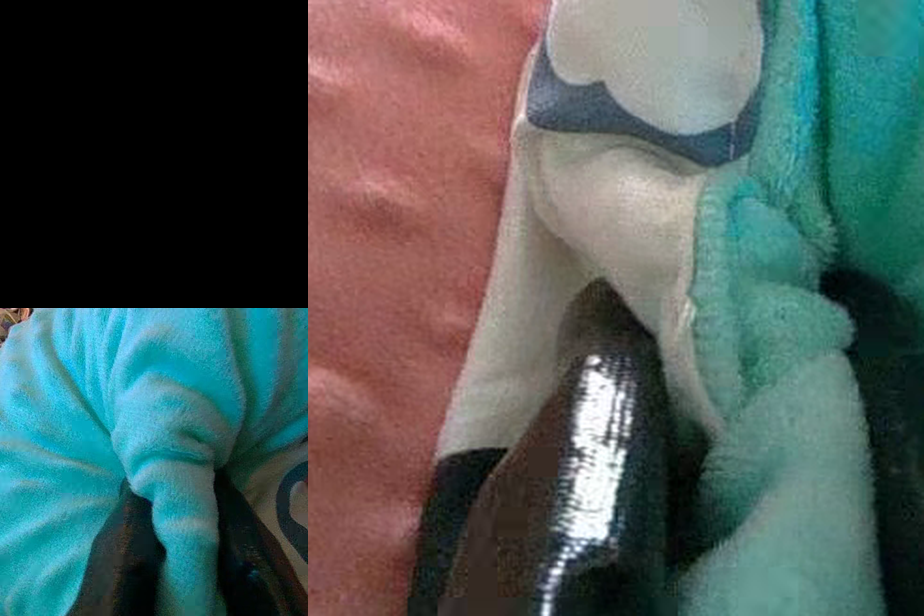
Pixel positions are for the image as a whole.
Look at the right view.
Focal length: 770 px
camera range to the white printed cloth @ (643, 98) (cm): 8.9
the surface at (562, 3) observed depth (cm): 9.8
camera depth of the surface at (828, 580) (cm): 5.8
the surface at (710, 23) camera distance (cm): 8.4
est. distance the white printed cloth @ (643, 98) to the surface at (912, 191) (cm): 3.2
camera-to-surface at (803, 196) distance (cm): 7.9
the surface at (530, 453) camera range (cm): 6.5
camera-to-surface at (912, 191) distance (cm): 8.0
